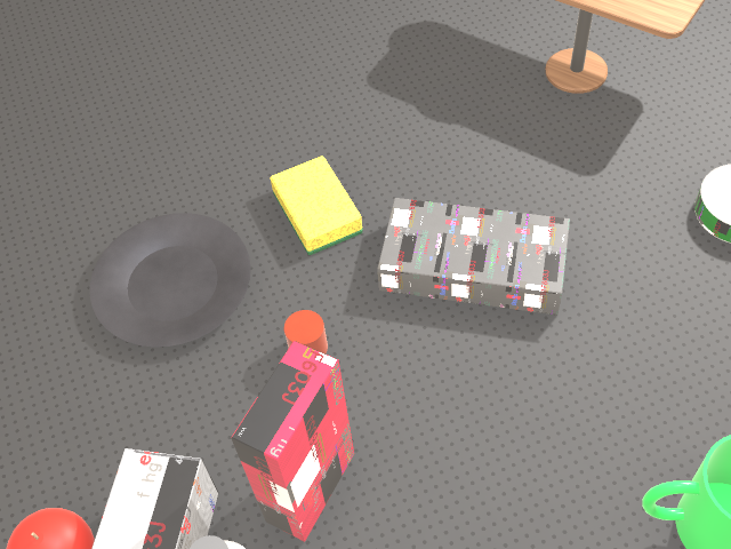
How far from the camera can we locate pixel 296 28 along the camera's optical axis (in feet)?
3.879

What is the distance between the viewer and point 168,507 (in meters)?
0.748

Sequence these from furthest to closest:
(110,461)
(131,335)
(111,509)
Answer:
(131,335) > (110,461) > (111,509)

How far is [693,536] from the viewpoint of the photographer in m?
0.758

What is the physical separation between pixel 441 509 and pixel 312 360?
0.206 metres

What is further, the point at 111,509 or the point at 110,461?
the point at 110,461

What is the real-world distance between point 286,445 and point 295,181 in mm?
400

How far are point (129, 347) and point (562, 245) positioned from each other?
1.444ft

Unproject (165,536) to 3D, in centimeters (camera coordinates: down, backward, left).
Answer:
(20.7, -73.4, 15.8)

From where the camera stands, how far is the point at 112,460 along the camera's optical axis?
2.810ft

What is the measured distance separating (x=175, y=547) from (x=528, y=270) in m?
0.414

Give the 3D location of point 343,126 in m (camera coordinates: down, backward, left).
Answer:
(-0.171, -1.080, 0.026)

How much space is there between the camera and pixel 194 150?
1.072 m

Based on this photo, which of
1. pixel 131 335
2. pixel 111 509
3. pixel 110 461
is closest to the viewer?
pixel 111 509

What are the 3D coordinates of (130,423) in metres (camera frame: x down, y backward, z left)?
(0.141, -0.877, 0.222)

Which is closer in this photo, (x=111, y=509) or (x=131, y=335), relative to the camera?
(x=111, y=509)

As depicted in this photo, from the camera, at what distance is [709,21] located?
1143 millimetres

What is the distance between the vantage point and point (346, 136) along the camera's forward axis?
1.070 metres

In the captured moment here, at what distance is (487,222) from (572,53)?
274 millimetres

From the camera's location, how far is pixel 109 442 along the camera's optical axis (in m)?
0.867

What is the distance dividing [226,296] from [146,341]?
3.56 inches

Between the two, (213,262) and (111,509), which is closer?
(111,509)

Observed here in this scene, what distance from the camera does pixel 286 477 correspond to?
0.692 meters
